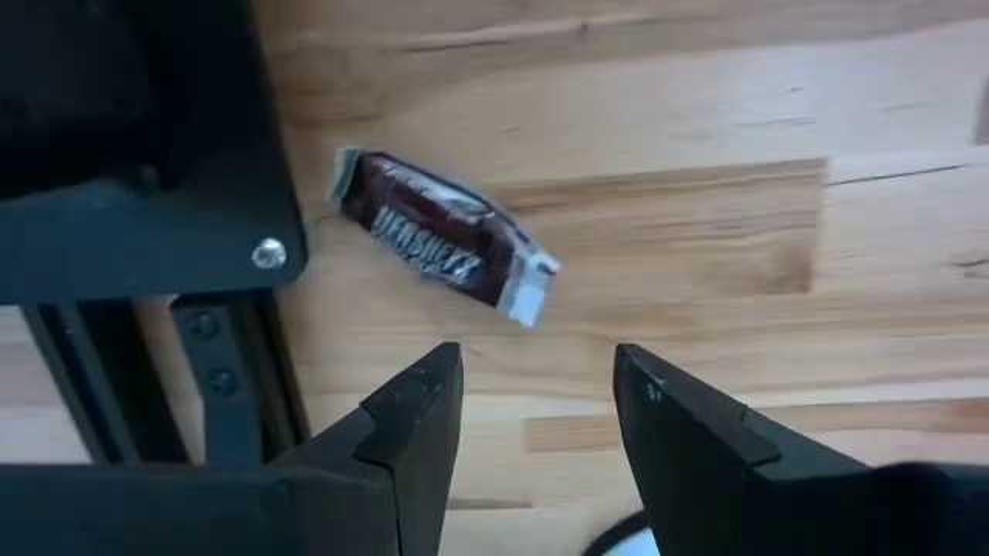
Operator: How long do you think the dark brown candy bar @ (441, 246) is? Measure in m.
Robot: 0.073
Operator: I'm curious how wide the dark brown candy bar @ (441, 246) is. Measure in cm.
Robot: 3.0
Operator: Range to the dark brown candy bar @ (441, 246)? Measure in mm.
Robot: 151
